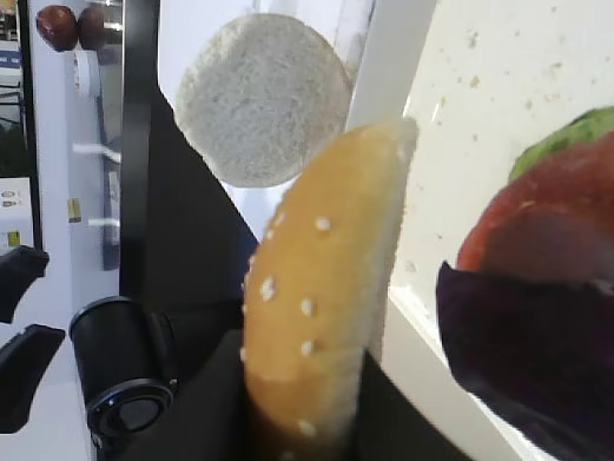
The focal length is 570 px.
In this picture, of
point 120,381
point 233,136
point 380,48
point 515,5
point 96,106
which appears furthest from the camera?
point 96,106

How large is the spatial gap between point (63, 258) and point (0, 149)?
3267 mm

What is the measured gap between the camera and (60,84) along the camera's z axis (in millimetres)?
1376

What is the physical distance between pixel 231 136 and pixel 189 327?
0.225 meters

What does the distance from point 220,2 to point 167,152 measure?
0.294 metres

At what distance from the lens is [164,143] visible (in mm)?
747

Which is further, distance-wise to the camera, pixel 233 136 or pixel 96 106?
pixel 96 106

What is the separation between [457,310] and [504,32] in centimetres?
10.6

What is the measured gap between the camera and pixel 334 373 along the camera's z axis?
0.278 ft

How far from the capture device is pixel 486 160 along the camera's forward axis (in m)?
0.220

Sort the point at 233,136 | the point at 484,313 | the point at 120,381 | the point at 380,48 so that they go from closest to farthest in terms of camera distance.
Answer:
the point at 484,313
the point at 380,48
the point at 233,136
the point at 120,381

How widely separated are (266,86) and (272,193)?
0.469ft

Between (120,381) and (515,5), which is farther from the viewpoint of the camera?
(120,381)

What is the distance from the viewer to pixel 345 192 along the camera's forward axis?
9.0 cm

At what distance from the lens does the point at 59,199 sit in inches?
61.44

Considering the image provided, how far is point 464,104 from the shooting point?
22.8 centimetres

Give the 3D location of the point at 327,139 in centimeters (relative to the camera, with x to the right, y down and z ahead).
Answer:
(1.0, -4.7, 29.5)

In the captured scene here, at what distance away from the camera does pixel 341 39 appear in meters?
0.312

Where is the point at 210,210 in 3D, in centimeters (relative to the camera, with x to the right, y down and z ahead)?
(-10.5, -2.2, 61.9)

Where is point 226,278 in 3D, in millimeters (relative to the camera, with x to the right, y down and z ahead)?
(-83, 50, 592)

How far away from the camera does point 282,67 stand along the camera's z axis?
27.2 centimetres
